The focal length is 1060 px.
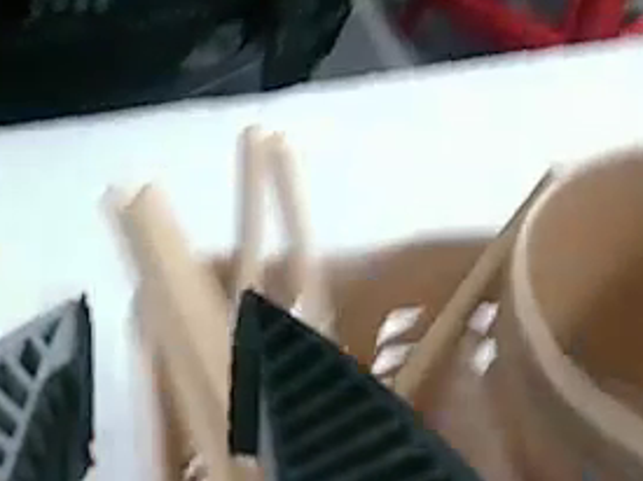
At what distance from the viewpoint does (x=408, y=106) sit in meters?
0.437

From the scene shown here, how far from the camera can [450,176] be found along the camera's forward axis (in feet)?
1.375

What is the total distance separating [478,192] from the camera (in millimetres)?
416

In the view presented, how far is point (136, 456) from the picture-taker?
1.113ft

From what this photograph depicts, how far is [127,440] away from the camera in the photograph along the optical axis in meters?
0.342

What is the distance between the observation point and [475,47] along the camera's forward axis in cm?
166.1

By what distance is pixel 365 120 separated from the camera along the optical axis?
16.92 inches

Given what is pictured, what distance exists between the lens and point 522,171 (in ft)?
1.398

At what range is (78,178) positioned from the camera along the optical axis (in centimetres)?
39.3

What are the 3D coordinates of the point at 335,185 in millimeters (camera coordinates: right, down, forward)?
(5, -21, 409)
